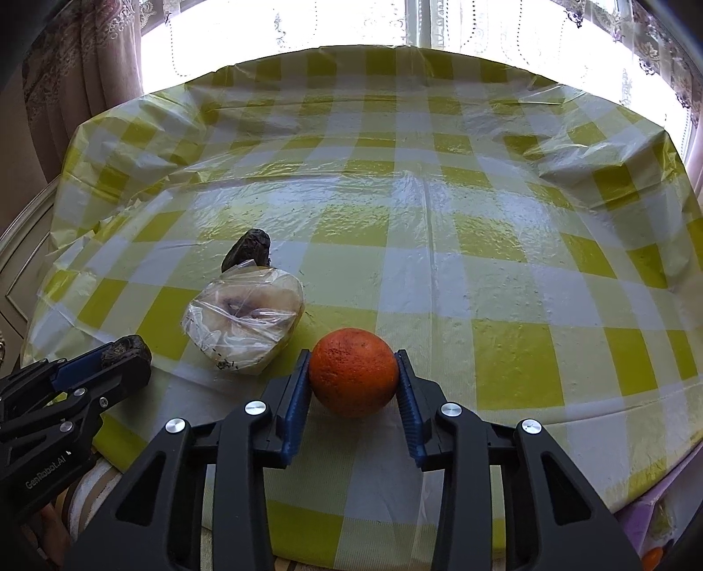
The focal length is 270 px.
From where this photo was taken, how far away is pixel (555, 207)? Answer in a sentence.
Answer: I'd estimate 0.234 m.
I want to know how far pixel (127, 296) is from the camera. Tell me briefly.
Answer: Close to 0.177 m.
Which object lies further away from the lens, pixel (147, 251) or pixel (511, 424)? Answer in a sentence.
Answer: Pixel (147, 251) is more distant.
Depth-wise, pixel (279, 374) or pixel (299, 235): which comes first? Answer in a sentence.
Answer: It's pixel (279, 374).
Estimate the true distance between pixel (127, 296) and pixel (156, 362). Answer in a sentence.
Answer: I get 0.092 m.
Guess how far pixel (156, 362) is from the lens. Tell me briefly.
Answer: Roughly 0.137 m.
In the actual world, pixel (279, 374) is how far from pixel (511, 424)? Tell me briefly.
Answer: ~0.122 m
